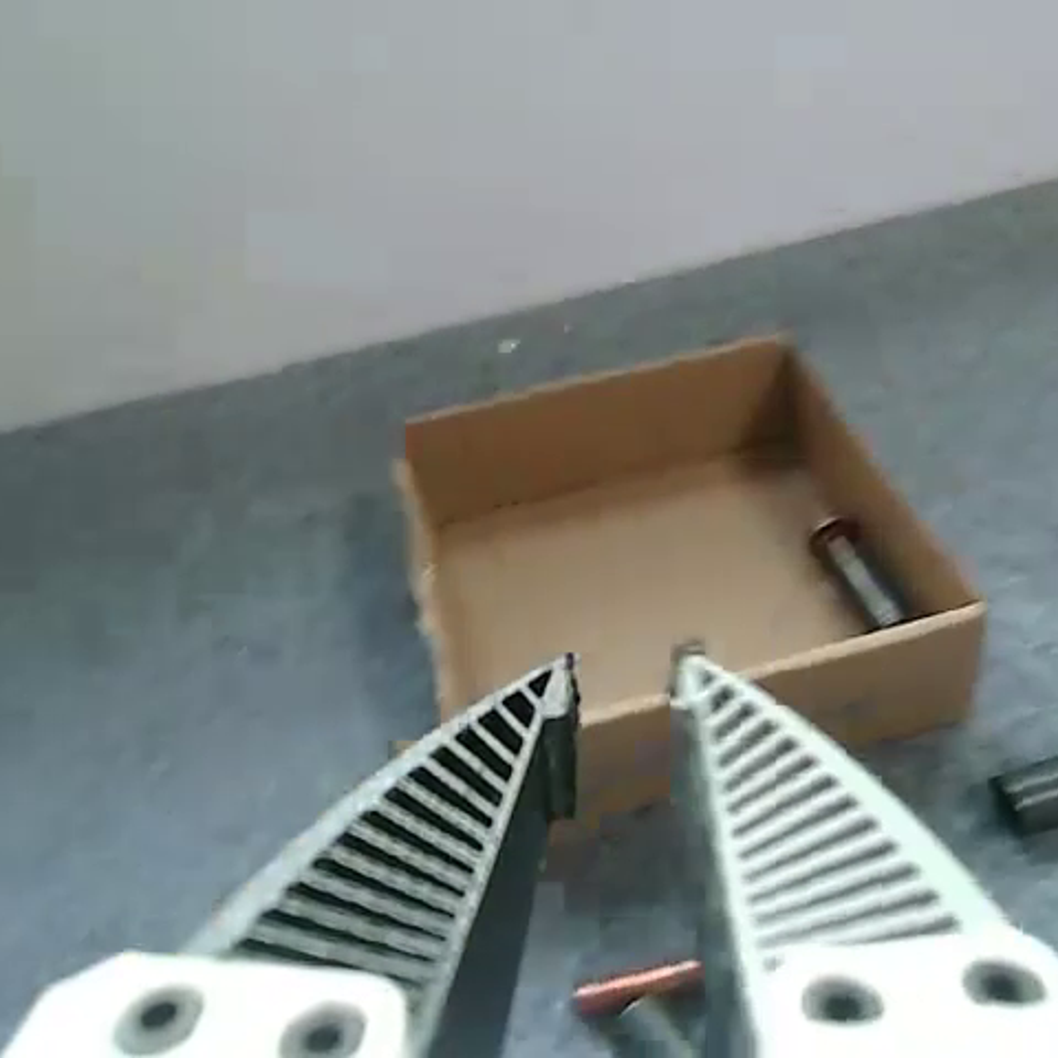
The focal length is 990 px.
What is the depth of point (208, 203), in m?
0.44
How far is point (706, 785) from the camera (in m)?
0.10
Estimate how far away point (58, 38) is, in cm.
37.9
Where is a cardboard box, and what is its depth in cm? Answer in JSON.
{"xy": [618, 516], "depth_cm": 38.8}
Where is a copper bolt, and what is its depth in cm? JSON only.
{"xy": [598, 997], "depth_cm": 25.4}
